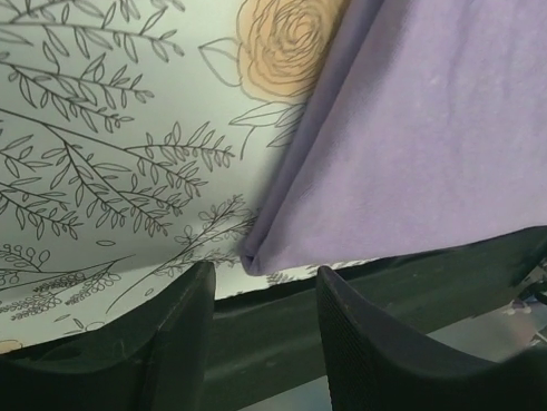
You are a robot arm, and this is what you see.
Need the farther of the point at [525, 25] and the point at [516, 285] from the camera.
the point at [516, 285]
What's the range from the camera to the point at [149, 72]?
10.3 centimeters
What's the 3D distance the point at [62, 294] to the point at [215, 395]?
15.0 centimeters
